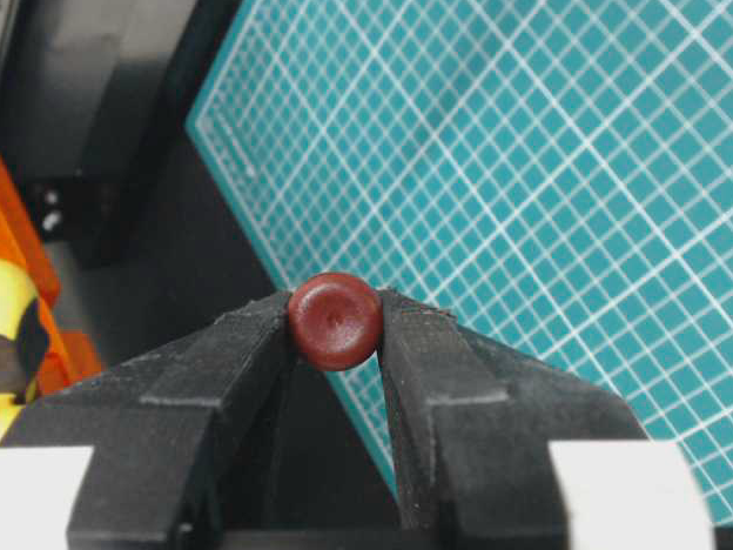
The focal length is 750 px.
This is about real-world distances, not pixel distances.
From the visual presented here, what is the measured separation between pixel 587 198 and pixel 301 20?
0.594 ft

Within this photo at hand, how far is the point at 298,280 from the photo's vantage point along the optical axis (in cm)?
40.5

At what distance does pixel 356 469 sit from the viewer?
0.393m

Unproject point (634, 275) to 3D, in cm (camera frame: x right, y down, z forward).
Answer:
(9.5, 0.0, 26.6)

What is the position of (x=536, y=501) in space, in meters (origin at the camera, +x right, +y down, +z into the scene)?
(0.015, 0.020, 0.065)

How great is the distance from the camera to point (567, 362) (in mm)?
293

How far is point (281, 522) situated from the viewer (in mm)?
450

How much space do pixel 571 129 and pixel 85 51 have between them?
41.8 cm

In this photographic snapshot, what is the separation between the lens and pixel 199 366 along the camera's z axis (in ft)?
0.310

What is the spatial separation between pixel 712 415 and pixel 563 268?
7.3 cm

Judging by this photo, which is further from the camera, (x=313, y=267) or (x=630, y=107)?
(x=313, y=267)

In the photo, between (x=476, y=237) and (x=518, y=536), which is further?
(x=476, y=237)

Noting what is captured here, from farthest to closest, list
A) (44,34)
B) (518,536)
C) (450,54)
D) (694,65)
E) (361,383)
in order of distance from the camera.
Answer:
(44,34), (361,383), (450,54), (694,65), (518,536)

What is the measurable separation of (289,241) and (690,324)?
0.713 ft

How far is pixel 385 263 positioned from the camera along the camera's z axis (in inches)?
13.98

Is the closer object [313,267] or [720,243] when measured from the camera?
[720,243]

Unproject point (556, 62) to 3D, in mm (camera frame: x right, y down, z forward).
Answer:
(70, -78, 276)

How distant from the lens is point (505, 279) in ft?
1.006

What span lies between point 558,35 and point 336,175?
0.136 metres

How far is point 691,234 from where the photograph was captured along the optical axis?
250 mm

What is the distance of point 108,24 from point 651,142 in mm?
409

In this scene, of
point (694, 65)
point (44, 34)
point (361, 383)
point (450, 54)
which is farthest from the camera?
point (44, 34)

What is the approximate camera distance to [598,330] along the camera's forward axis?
28.0cm
